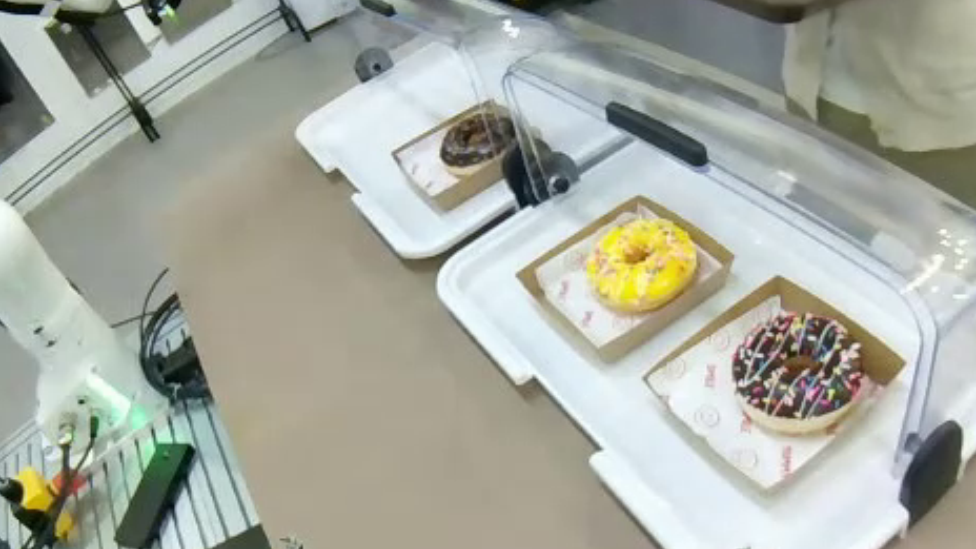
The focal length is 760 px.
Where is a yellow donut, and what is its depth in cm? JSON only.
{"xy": [642, 261], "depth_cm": 62.5}
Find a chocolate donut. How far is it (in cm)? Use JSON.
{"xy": [798, 364], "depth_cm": 49.3}
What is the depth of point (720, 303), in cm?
58.7
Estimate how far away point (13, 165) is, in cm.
363.5
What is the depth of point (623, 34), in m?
2.691
